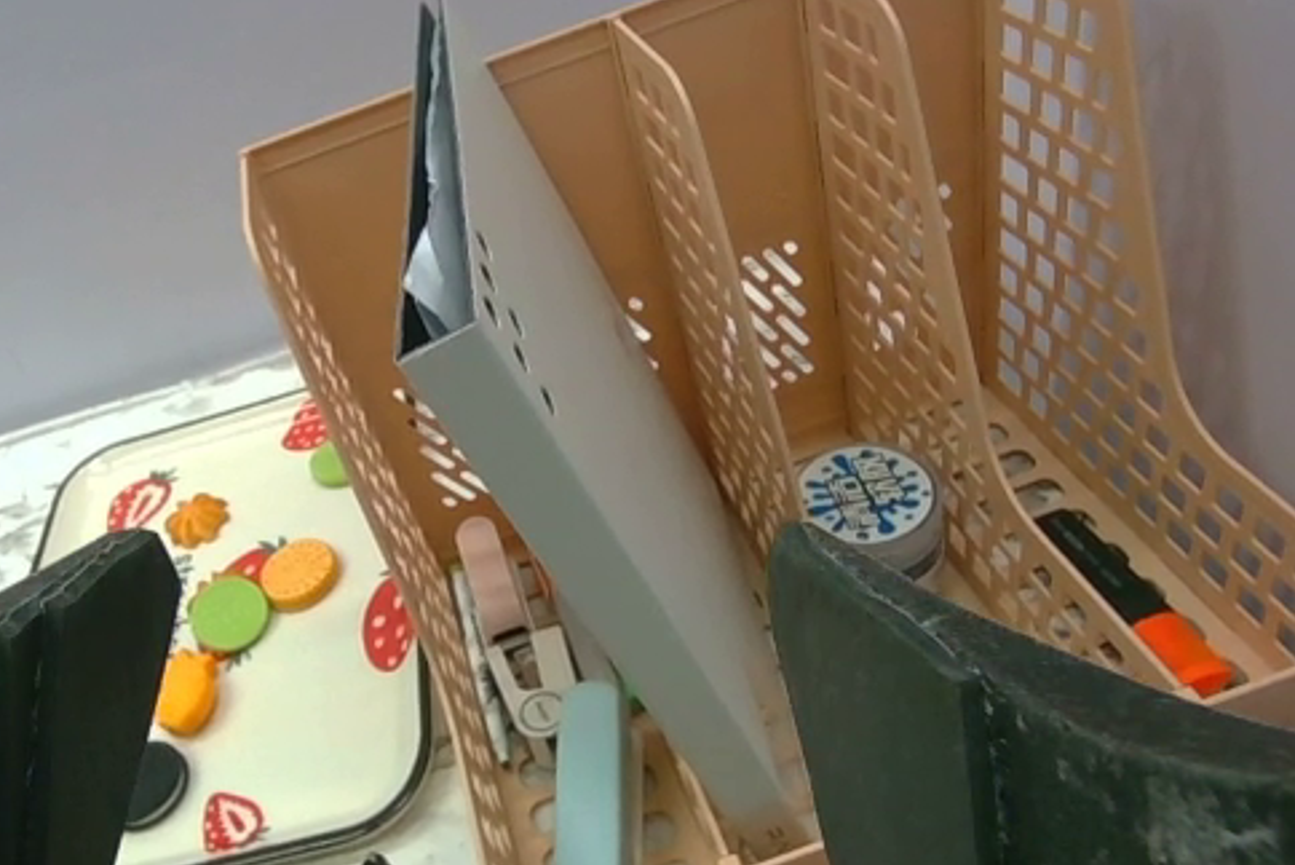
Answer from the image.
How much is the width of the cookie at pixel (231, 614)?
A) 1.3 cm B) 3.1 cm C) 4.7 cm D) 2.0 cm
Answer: C)
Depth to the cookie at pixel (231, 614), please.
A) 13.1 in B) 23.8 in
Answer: B)
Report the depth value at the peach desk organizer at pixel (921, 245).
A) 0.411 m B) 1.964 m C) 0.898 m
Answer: A)
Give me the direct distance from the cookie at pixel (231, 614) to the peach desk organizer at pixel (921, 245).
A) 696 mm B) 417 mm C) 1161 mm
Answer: B)
